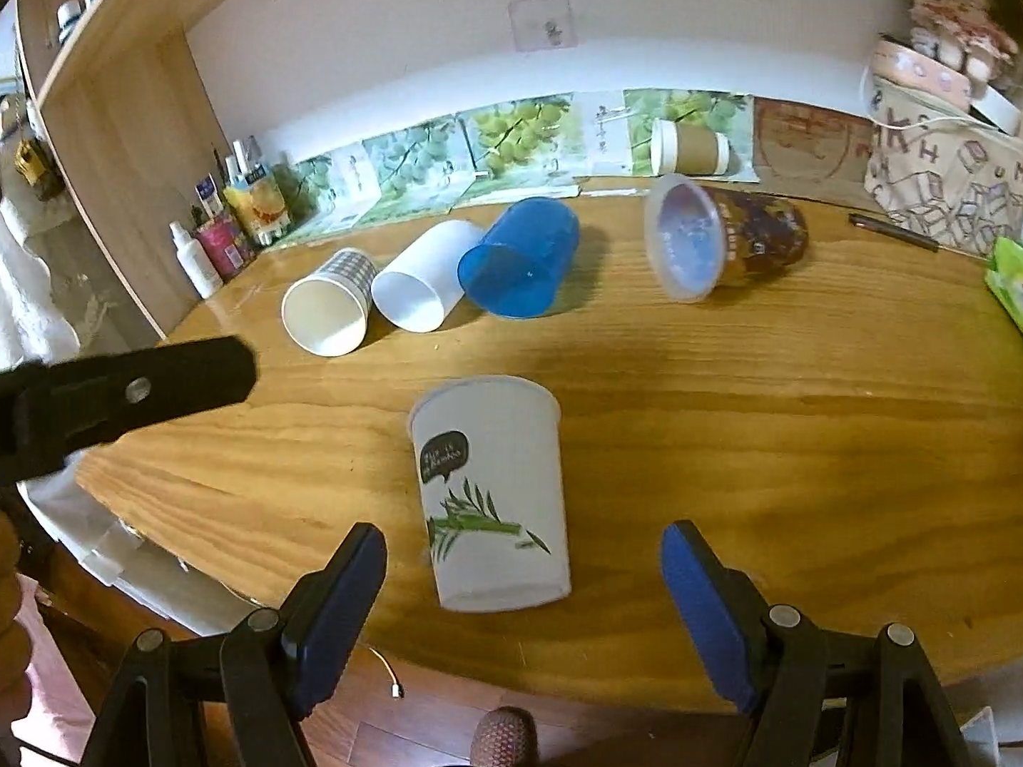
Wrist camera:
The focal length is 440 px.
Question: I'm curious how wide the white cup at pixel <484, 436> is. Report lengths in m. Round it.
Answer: Roughly 0.05 meters.

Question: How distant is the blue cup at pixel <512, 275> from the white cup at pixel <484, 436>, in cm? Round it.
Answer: Roughly 17 centimeters.

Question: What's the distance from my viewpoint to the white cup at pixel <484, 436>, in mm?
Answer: Roughly 157 millimeters.

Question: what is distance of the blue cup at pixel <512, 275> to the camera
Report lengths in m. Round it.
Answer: Roughly 0.29 meters.

